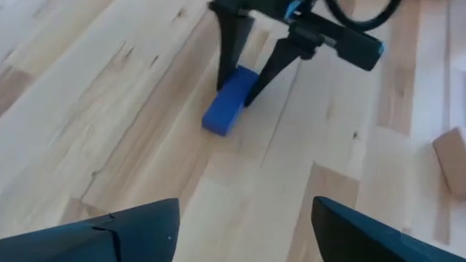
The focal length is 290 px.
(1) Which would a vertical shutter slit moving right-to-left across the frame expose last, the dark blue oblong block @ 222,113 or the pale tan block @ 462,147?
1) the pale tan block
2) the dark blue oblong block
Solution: 2)
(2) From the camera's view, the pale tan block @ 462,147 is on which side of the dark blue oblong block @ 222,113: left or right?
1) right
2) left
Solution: 1)
